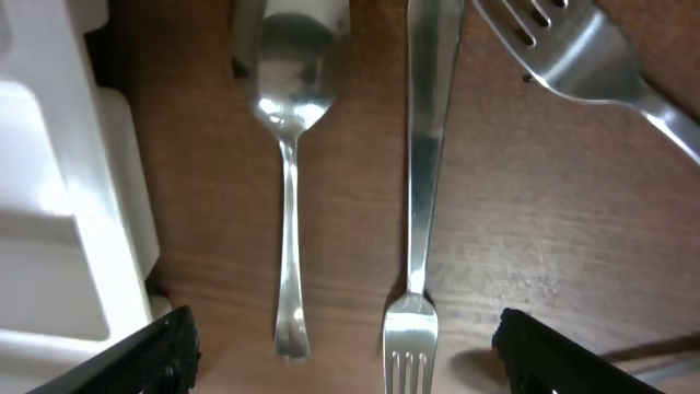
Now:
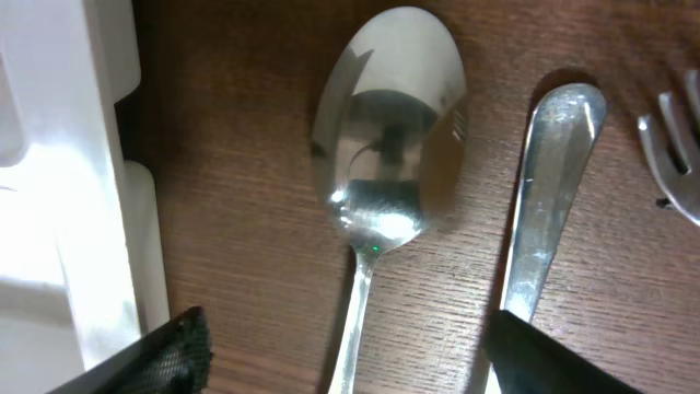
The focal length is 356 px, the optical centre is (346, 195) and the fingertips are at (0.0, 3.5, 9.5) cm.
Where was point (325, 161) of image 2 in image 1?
[248, 79]
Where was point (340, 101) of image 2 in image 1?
[253, 23]
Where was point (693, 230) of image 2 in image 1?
[555, 100]
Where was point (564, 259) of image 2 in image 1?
[456, 138]
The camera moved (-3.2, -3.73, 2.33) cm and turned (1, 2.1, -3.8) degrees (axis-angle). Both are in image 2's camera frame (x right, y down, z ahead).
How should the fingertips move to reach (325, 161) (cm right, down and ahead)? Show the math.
Match in image 1: (248, 79)
Lens distortion: small
Without the rotation = (248, 79) rotated by (-1, -2.1, 3.8) degrees = (242, 78)
Disparity in x = 242 - 325 = -83 px
Pixels from centre = 242 - 346 = -104 px
Depth = (focal length * move right - pixels from centre * move ahead) / disparity = (356 * (-3.2) - (-104) * 2.33) / (-83) = (-1139.2 - (-242.32)) / (-83) = -896.88 / (-83) = 10.8 cm
Right of the camera = (x - centre x) * depth / focal length = (325 - 346) * 10.8 / 356 = -0.6 cm
Down from the camera = (y - centre y) * depth / focal length = (161 - 195) * 10.8 / 356 = -1.0 cm
Offset = (right, down, depth) - fingertips = (-0.6, -1.0, 10.8) - (0.0, 3.5, 9.5) = (-0.6, -4.5, 1.3) cm
If I closed now, would that point be between the fingertips? no
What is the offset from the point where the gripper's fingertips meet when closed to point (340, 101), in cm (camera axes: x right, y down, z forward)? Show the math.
Match in image 1: (253, 23)
Lens distortion: small
Without the rotation = (253, 23) rotated by (-1, -2.1, 3.8) degrees = (251, 23)
Disparity in x = 251 - 340 = -89 px
Pixels from centre = 251 - 346 = -95 px
Depth = (focal length * move right - pixels from centre * move ahead) / disparity = (356 * (-3.2) - (-95) * 2.33) / (-89) = (-1139.2 - (-221.35)) / (-89) = -917.85 / (-89) = 10.3 cm
Right of the camera = (x - centre x) * depth / focal length = (340 - 346) * 10.3 / 356 = -0.2 cm
Down from the camera = (y - centre y) * depth / focal length = (101 - 195) * 10.3 / 356 = -2.7 cm
Offset = (right, down, depth) - fingertips = (-0.2, -2.7, 10.3) - (0.0, 3.5, 9.5) = (-0.2, -6.2, 0.8) cm
If I closed now, would that point be between the fingertips? no
